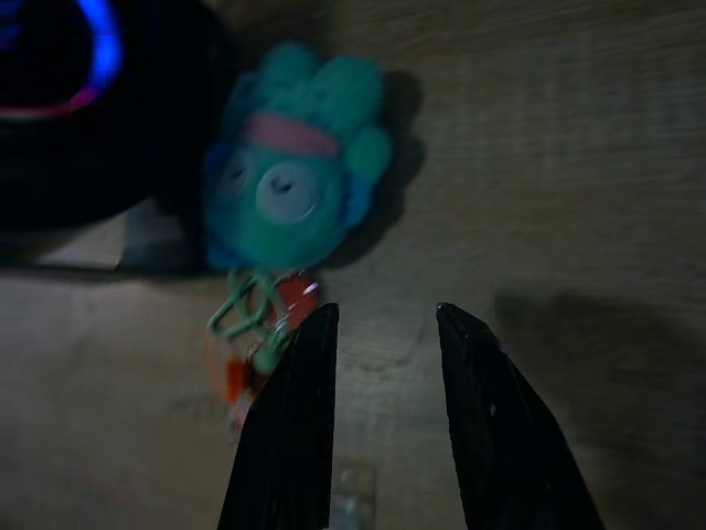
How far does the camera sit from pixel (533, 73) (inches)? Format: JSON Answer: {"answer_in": 7.3}
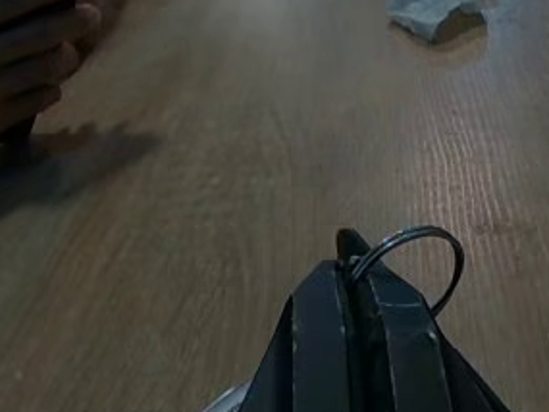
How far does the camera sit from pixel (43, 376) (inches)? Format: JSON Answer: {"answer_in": 11.3}
